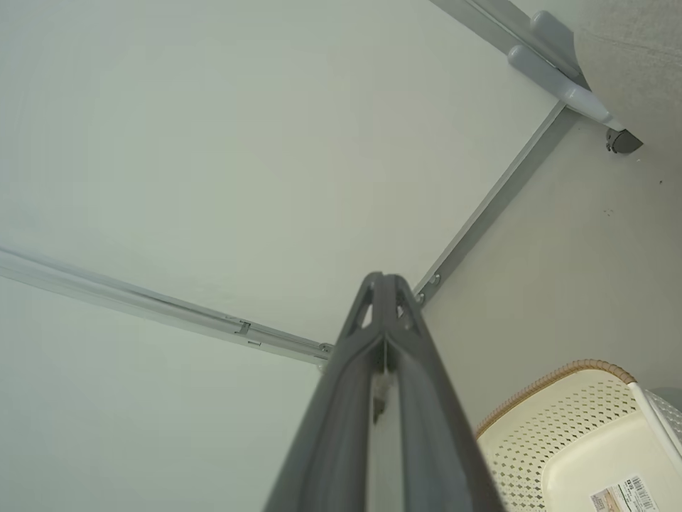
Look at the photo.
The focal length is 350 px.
1. Check the photo: how much farther is the surface at x=217, y=198 than the surface at x=329, y=48?
(A) 45 cm
(B) 68 cm
(C) 30 cm
(D) 20 cm
D
2. Between the surface at x=642, y=75 and the surface at x=323, y=280, what's the distance?
(A) 84 cm
(B) 50 cm
A
3. Camera distance of the surface at x=323, y=280?
(A) 170 cm
(B) 61 cm
(C) 101 cm
C
4. If I'm looking through this camera, how far away is the surface at x=651, y=350?
(A) 21 cm
(B) 45 cm
B
5. Camera-to-surface at x=642, y=75 range?
(A) 26 cm
(B) 14 cm
A
6. Please compute the straight-line distance between the surface at x=232, y=181 and the surface at x=217, y=198.
(A) 6 cm
(B) 5 cm
(C) 3 cm
(D) 2 cm
A
7. Less than 40 cm from the camera: is that where the surface at x=232, y=181 is?
(A) Yes
(B) No
B
